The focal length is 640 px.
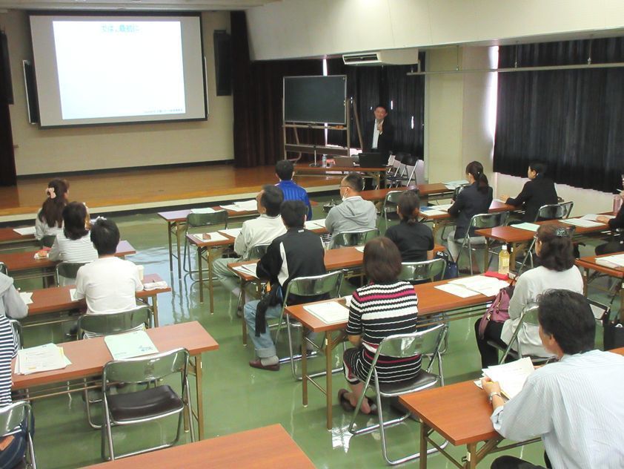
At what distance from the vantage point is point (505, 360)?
12.6 ft

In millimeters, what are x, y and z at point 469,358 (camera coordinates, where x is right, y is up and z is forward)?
(1132, -893, 4574)

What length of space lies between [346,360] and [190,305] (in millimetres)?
2633

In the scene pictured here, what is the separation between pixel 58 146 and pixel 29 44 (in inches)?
69.1

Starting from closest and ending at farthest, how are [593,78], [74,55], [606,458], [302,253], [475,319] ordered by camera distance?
[606,458] < [302,253] < [475,319] < [593,78] < [74,55]

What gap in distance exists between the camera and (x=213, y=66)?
1226 cm

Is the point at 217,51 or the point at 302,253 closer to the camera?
the point at 302,253

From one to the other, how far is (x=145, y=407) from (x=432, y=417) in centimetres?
146

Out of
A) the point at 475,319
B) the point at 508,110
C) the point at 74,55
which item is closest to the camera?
the point at 475,319

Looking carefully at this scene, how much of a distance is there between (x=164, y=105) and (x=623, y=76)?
767cm

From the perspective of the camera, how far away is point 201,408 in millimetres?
3354

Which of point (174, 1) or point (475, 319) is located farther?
point (174, 1)

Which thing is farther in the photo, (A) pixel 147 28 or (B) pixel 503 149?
(A) pixel 147 28

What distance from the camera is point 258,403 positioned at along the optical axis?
3998mm

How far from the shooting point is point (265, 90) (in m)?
12.5

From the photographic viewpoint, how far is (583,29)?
571 centimetres

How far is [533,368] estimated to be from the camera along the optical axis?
8.91 feet

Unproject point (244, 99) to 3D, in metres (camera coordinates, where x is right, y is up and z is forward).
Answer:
(-1.30, 2.58, 12.22)

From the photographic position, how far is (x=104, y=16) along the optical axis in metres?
10.8

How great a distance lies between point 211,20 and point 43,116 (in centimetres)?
357

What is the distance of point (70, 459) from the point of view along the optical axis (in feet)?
11.2

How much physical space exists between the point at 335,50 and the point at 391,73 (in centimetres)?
174

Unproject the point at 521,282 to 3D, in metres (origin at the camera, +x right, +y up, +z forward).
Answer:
(1.15, -0.26, 3.49)
